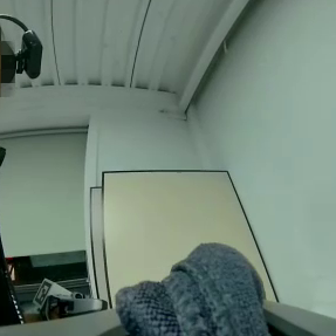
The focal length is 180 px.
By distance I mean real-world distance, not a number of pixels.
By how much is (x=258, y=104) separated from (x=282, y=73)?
26.5 centimetres

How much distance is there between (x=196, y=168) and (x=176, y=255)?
1.069m

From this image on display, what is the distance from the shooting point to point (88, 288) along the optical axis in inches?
52.79

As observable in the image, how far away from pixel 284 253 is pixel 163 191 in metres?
0.843

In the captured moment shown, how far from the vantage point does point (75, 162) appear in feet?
5.909

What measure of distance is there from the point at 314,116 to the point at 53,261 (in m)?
2.146

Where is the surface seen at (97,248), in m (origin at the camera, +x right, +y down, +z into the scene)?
(-0.510, 0.532, 1.148)

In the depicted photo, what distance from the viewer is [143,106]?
2.021 meters

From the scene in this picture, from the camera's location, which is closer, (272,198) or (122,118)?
(272,198)

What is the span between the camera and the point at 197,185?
1216mm

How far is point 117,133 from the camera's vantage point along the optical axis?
1.794 m

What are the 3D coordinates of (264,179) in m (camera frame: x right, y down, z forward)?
(0.598, 0.056, 1.005)

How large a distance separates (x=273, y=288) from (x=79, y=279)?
5.258 ft

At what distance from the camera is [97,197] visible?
4.499ft

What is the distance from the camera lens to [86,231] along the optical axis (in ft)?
4.371

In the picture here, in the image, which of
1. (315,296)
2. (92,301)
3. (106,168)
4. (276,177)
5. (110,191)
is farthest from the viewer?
(106,168)

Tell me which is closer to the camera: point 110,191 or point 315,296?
point 315,296

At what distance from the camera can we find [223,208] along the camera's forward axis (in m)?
1.125

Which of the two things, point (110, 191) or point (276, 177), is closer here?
point (276, 177)

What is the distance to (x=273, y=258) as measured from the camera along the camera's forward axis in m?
0.848

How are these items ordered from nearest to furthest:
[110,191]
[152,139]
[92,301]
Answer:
[92,301] < [110,191] < [152,139]

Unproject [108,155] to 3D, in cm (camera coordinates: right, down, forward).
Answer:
(-54.0, -12.4, 165.6)

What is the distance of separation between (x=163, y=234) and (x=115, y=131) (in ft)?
3.996
